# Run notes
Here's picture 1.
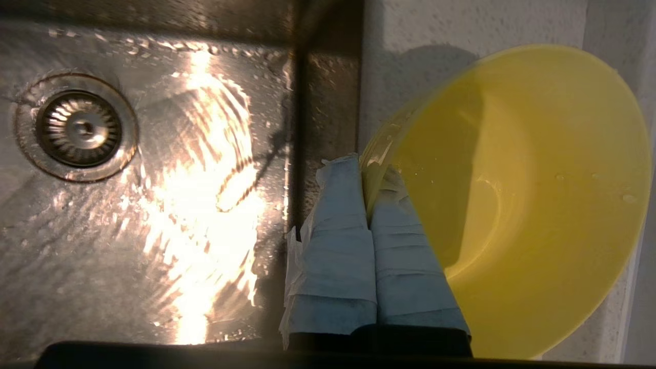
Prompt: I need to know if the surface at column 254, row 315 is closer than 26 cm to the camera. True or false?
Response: false

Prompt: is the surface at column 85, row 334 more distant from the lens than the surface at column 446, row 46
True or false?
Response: true

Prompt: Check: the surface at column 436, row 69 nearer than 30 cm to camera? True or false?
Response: true

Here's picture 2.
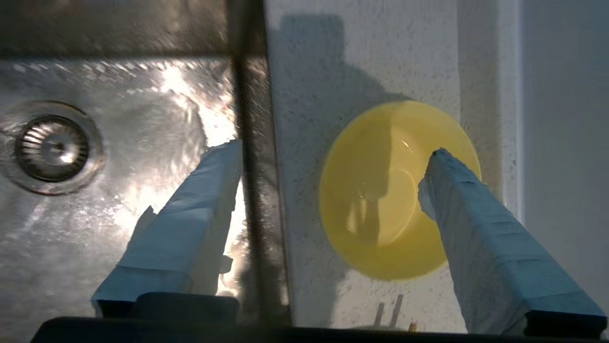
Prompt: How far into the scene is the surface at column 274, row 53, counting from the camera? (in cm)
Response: 22.3

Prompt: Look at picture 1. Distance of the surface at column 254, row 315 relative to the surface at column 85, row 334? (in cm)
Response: 20.4

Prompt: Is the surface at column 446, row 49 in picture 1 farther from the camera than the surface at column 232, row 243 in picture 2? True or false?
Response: false

